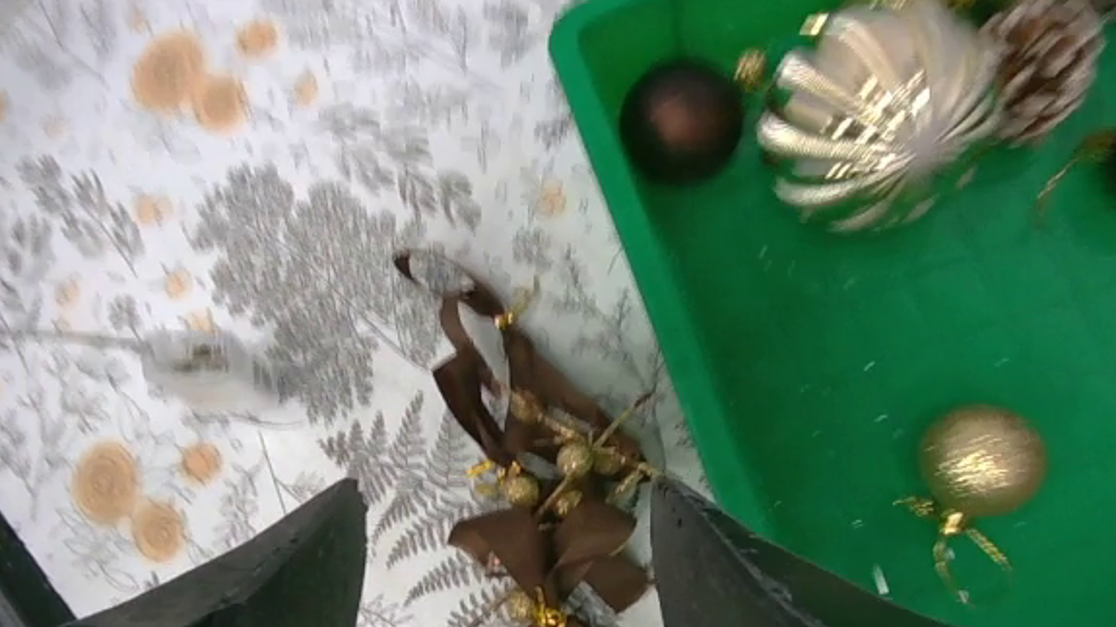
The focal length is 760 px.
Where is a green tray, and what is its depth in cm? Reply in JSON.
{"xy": [757, 412], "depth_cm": 29.9}
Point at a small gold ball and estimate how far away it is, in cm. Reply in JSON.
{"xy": [981, 457], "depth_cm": 24.6}
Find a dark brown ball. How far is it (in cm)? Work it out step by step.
Location: (680, 117)
Endpoints: (680, 59), (680, 185)
Size in the image = 185 - 59 = 126 px
True size ≈ 4.6 cm
Depth = focal length × true size / size in the image = 760 × 4.6 / 126 = 27.7 cm
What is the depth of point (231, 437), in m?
0.36
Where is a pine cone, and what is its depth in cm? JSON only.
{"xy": [1049, 43], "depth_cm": 25.1}
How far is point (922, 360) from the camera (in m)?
0.29
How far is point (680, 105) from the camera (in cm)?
28.0
